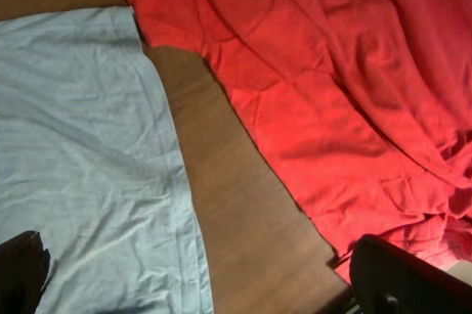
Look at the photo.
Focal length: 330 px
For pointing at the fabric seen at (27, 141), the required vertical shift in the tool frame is down.
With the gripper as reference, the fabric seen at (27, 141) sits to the left.
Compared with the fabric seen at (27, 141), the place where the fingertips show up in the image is lower.
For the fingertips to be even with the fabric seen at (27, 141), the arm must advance 25.9 cm.
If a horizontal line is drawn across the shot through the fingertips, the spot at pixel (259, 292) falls below it.
